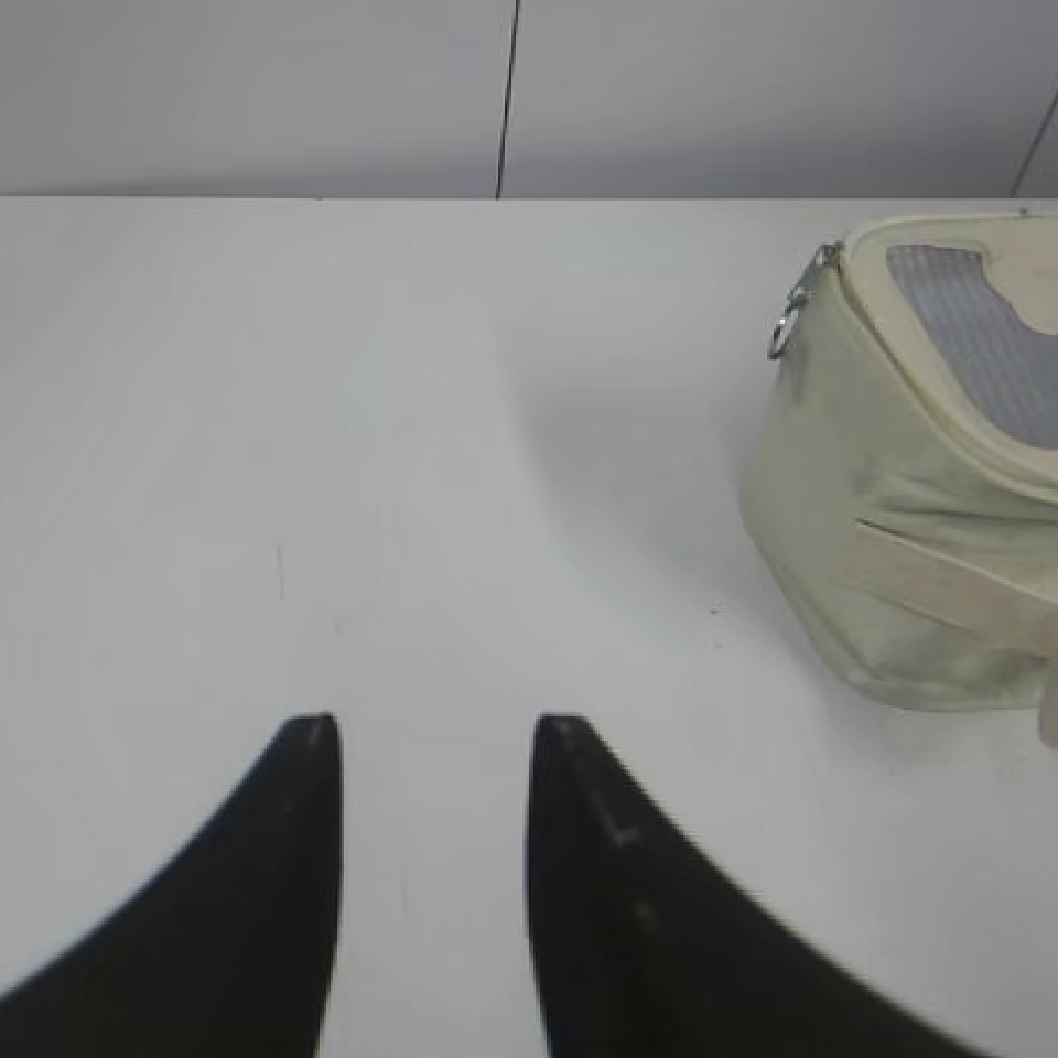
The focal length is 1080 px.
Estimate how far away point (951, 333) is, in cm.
32.9
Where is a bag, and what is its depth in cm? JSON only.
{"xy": [929, 488], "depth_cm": 31.3}
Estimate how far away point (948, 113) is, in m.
0.658
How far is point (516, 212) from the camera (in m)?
0.620
